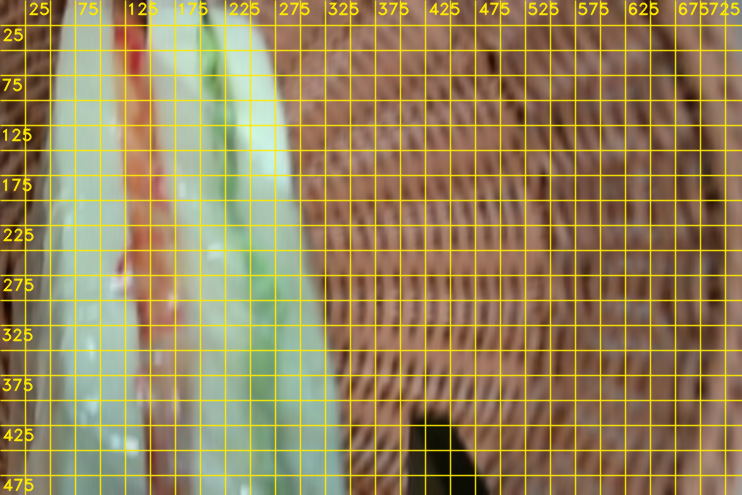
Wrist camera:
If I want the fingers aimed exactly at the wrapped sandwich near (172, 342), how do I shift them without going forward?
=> To aim the arm at the wrapped sandwich near (172, 342), jog it 0.3 inches left and 1.0 inches up.
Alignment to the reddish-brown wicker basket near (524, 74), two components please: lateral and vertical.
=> The gripper is lined up with the reddish-brown wicker basket near (524, 74) once it moves 3.0 inches right and 2.7 inches up.
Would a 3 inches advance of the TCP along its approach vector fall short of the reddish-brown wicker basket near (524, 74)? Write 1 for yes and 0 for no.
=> 0
